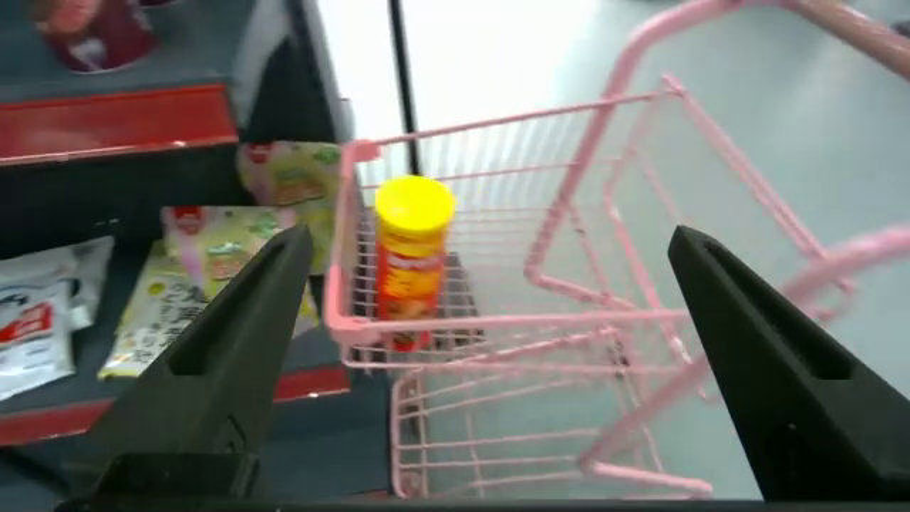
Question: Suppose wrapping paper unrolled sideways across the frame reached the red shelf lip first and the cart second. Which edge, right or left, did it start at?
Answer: Left.

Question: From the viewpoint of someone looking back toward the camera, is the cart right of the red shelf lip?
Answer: No.

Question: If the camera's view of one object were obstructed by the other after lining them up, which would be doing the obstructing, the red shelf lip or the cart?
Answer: The red shelf lip.

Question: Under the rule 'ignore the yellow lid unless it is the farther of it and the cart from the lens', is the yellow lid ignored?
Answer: Yes.

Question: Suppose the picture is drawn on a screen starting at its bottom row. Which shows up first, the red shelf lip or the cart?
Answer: The cart.

